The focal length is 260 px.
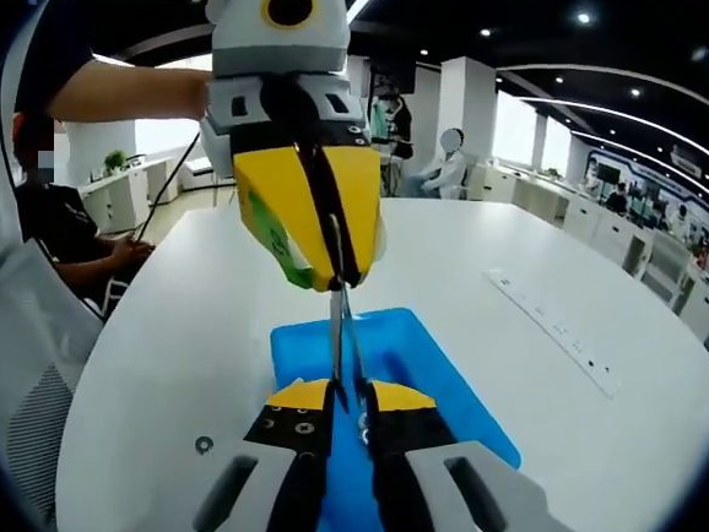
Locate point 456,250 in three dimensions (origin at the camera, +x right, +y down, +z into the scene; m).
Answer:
(0.198, -0.030, 0.473)

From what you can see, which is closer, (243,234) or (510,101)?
(243,234)

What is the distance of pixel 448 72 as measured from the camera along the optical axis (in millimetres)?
3284

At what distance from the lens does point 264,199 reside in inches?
2.95

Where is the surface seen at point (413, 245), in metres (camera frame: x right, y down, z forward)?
(0.112, -0.038, 0.478)

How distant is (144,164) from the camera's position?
8.932 ft

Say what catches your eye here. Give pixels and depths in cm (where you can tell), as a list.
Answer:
- tweezers [341,321]
- container [437,384]: 18.0 cm

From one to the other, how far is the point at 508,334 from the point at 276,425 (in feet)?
0.974

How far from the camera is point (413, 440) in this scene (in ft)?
0.209

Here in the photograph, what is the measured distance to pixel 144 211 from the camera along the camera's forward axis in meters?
2.528

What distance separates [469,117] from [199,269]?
4426 millimetres

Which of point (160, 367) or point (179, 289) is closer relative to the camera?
point (160, 367)

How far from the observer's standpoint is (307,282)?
3.10 inches

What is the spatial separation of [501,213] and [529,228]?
0.124m

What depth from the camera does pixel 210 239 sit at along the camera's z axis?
1.478 feet

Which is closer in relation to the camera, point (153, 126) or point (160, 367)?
point (160, 367)

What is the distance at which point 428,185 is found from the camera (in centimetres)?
214.2

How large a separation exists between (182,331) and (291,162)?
0.846 feet
